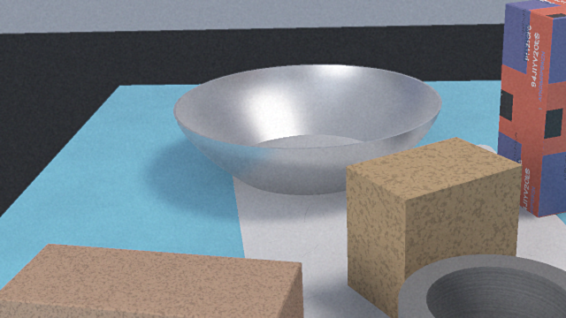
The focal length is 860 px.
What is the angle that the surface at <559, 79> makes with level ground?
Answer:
90°
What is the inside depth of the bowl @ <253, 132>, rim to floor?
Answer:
5.6 centimetres
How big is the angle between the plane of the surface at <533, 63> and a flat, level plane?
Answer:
90°
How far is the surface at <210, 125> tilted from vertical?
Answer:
41°
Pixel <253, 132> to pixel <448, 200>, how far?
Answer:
33.9 centimetres
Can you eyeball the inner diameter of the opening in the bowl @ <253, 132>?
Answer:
22.5 centimetres
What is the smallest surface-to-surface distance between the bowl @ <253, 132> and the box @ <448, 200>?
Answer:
8.0 centimetres
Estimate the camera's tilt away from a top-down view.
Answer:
68°
